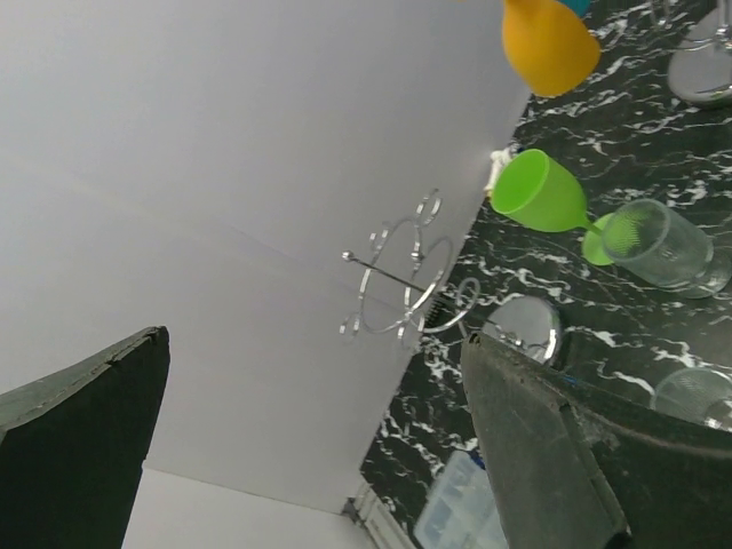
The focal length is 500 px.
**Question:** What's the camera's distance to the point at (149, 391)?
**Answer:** 12.8cm

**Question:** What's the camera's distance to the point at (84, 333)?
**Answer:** 70.8cm

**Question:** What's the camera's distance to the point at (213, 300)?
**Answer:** 78.0cm

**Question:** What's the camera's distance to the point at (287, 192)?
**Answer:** 79.9cm

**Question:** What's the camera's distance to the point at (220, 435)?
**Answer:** 81.9cm

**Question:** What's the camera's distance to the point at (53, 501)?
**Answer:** 8.1cm

